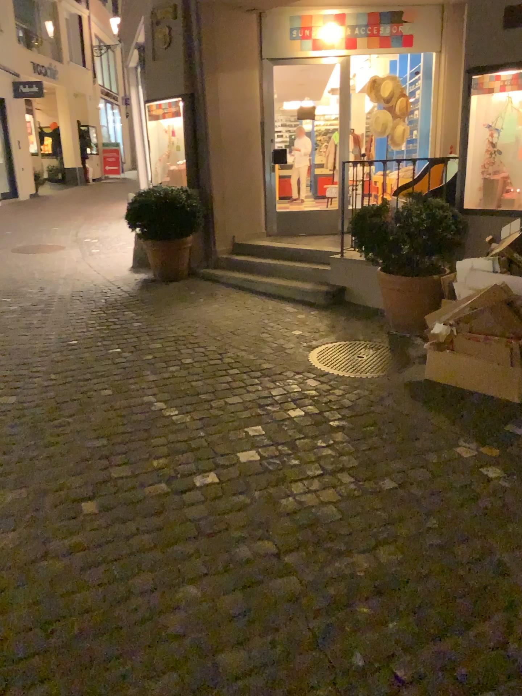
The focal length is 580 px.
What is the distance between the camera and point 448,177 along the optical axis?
459 cm

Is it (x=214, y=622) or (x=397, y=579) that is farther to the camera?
(x=397, y=579)

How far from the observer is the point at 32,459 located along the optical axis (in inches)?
107

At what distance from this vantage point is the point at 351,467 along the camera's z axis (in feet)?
8.69

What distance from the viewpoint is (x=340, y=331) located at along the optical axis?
4574mm

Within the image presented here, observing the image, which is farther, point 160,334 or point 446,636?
point 160,334

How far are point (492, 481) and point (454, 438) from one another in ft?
1.33

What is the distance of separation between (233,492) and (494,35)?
11.6 ft

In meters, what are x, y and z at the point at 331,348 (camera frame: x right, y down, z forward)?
(0.52, 0.06, 4.20)

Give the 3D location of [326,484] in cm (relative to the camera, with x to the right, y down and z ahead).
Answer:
(29, 63, 252)

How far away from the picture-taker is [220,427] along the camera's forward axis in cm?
304

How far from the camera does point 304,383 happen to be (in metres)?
3.59

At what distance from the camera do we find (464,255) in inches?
173

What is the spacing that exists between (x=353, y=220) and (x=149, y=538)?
299cm

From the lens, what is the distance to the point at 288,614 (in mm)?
1812

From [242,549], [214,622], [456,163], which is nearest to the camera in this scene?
[214,622]

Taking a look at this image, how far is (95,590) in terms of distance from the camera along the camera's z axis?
1900 millimetres

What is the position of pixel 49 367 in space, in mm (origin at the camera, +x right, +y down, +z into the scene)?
(-1415, 179, 3867)

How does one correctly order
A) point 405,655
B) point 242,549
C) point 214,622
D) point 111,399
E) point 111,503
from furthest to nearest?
point 111,399 > point 111,503 > point 242,549 > point 214,622 > point 405,655

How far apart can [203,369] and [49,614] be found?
2128mm

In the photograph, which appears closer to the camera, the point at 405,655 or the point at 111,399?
the point at 405,655

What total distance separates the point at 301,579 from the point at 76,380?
7.20 feet

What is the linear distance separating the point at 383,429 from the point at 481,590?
3.81 feet
